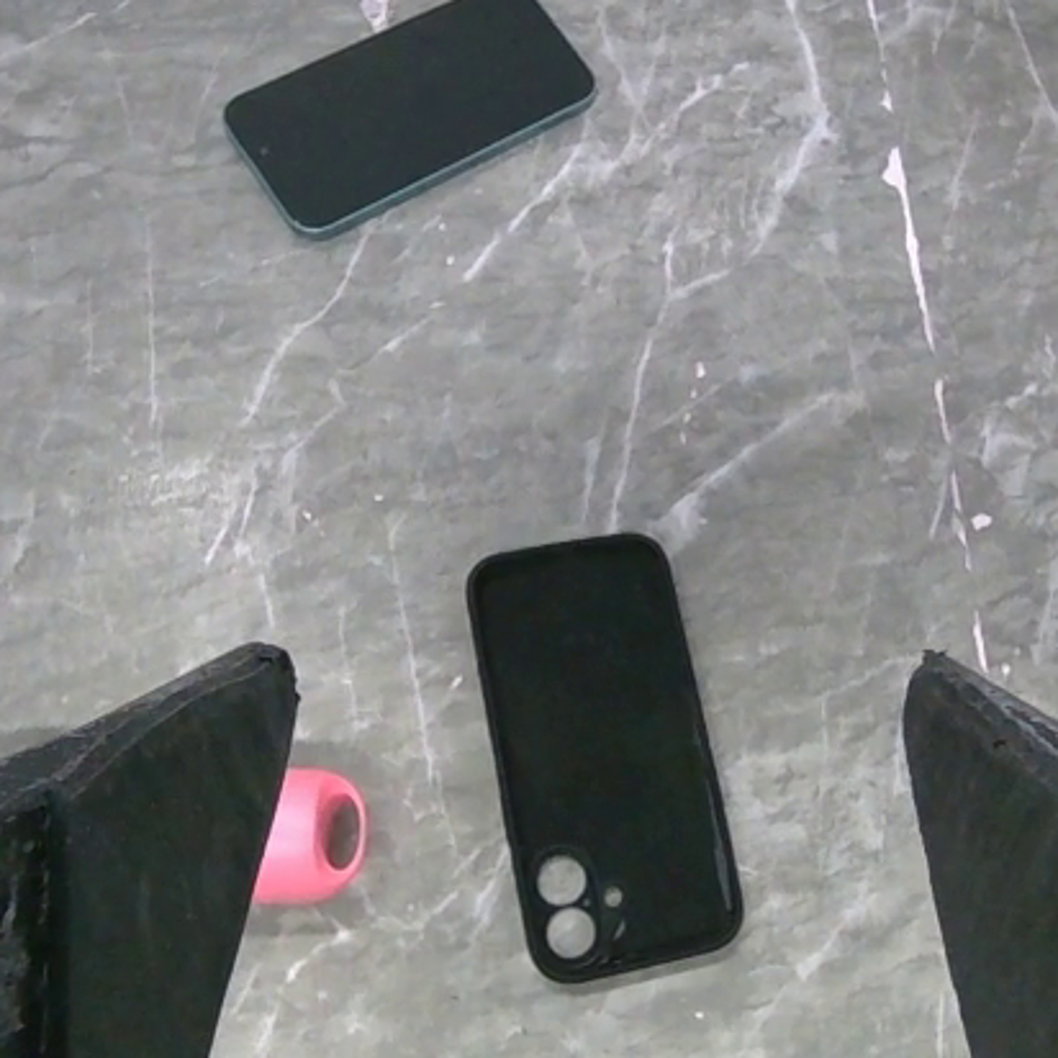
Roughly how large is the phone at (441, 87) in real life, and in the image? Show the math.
Real size ≈ 14.5 cm
Edge pixels: (260, 178), (558, 29)
Size in pixels = √((558 − 260)² + (178 − 29)²) = 333 px
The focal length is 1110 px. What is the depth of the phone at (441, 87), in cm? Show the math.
Distance from the camera = focal length × real size / size in pixels = 1110 × 14.5 / 333 = 48.3 cm
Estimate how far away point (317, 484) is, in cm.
41.6
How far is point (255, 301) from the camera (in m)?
0.43
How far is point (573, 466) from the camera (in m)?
0.43
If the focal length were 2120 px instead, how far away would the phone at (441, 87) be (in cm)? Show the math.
Distance from the camera = focal length × real size / size in pixels = 2120 × 14.5 / 333 = 92.3 cm
